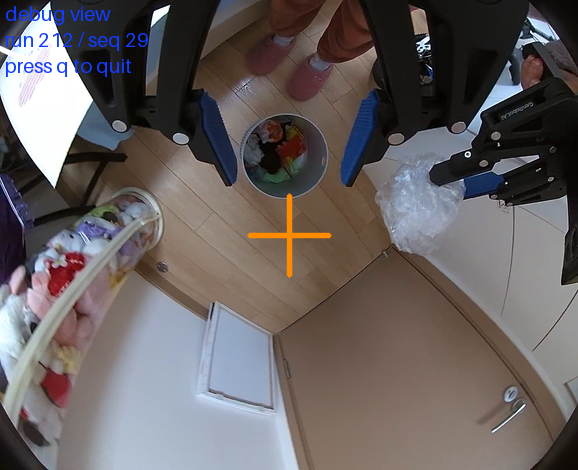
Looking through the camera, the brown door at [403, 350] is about 65.5 centimetres away.
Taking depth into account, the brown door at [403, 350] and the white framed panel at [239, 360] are 68.3 centimetres apart.
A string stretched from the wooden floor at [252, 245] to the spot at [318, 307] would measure 49.3 centimetres.
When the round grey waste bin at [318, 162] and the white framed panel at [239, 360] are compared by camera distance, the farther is the white framed panel.
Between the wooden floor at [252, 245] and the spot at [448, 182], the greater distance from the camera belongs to the wooden floor at [252, 245].
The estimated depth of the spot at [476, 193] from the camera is 13.0 centimetres.
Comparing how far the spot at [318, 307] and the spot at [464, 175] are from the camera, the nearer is the spot at [464, 175].
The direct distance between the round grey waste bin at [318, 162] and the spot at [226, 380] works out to 85.7 centimetres.
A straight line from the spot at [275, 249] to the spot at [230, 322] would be 43.0 centimetres long.
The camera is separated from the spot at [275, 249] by 93.7 centimetres.
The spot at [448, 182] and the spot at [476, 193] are 3.9 centimetres apart.
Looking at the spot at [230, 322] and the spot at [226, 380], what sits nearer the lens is the spot at [226, 380].
